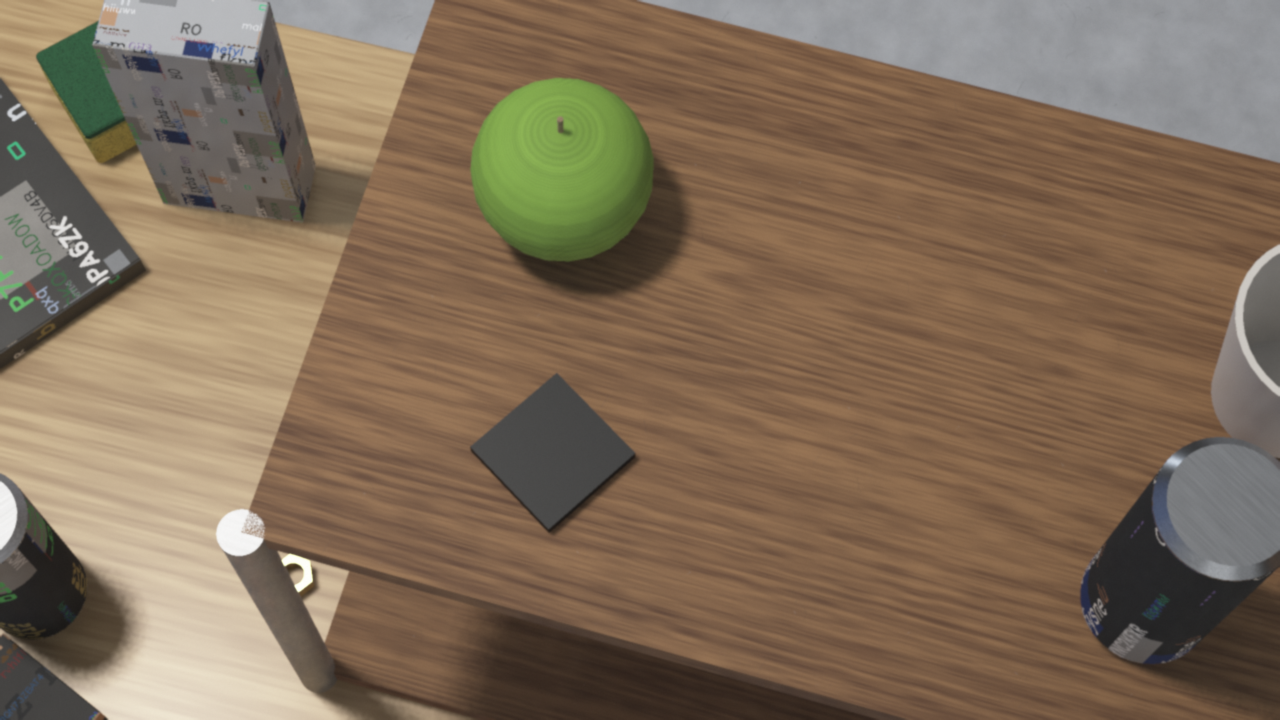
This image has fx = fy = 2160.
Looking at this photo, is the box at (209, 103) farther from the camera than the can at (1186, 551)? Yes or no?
Yes.
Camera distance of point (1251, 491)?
~29.9 inches.
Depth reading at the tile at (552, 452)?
~35.2 inches.
